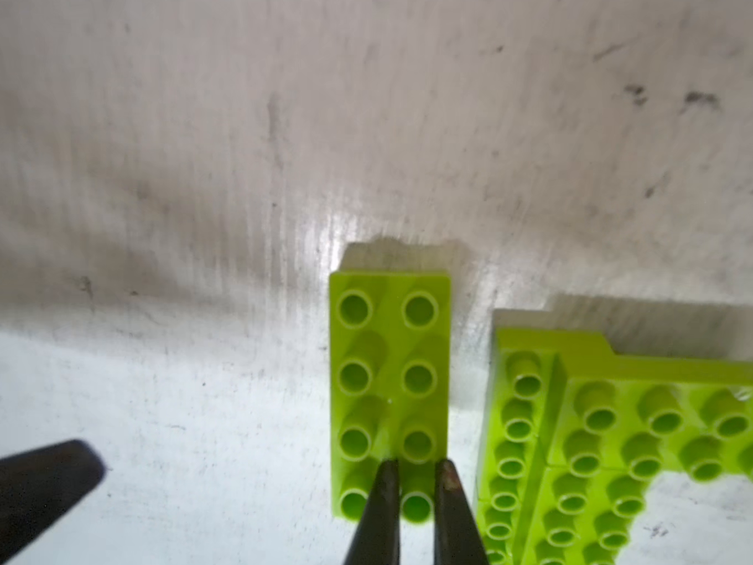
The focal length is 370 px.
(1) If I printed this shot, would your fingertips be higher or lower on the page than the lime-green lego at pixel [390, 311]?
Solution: lower
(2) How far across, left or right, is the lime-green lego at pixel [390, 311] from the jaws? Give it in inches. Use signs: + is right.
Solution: -0.3
